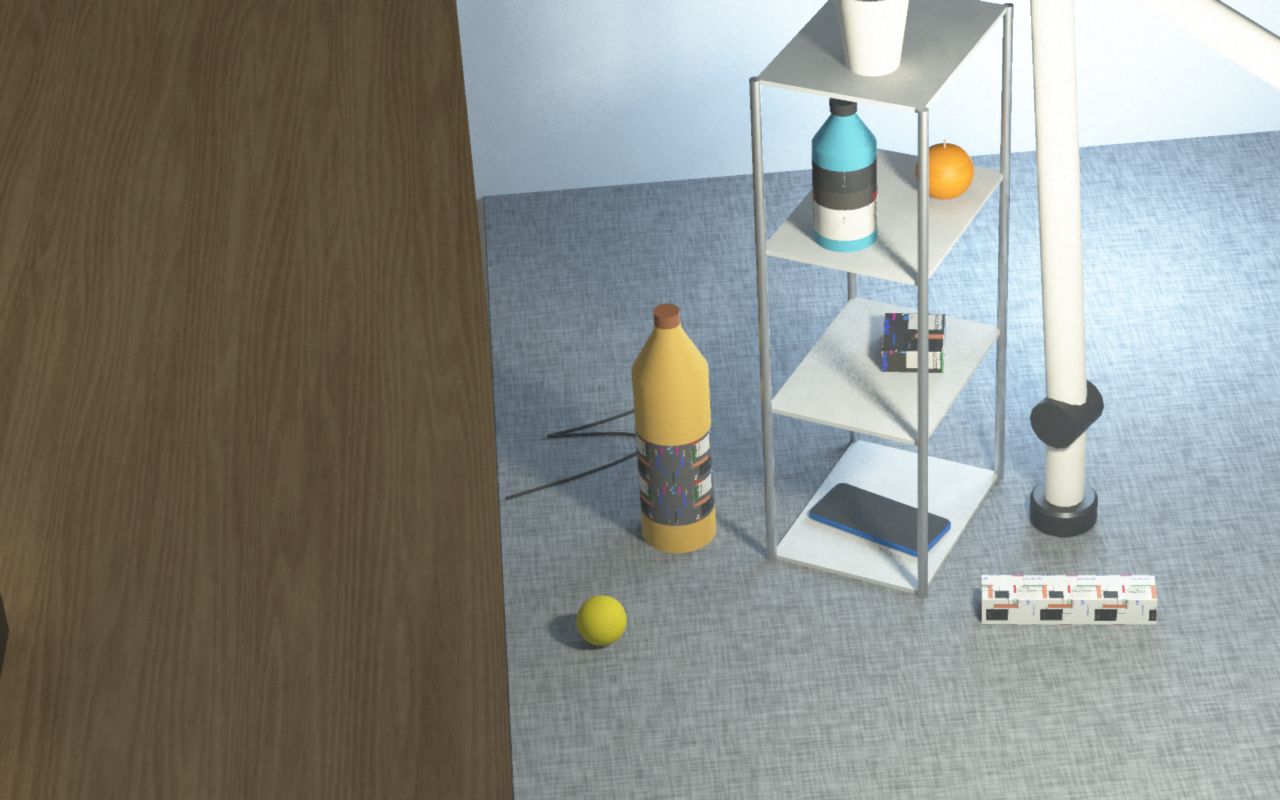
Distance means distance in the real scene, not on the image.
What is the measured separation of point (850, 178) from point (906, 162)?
22.3 centimetres

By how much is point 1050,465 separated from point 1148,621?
0.745 ft

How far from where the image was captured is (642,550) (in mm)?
3374

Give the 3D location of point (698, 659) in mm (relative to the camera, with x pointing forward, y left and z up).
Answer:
(3202, -66, -291)

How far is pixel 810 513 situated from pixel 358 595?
4.648 feet

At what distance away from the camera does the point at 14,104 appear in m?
6.113

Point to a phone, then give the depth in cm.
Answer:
(876, 518), 337.8 cm

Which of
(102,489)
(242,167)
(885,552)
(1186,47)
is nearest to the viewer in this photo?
(885,552)

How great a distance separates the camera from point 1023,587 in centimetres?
321.7

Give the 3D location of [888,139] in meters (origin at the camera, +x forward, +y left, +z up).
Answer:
(4.078, -0.355, 0.372)

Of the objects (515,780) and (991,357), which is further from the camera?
(991,357)

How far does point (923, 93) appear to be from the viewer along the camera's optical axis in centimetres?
294.7

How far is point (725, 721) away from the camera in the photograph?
3112 mm

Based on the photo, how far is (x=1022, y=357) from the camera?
366.7 cm

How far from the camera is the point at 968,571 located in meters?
3.307

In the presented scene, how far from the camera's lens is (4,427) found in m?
5.094

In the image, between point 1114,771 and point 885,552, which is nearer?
point 1114,771

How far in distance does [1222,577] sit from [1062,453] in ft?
0.754
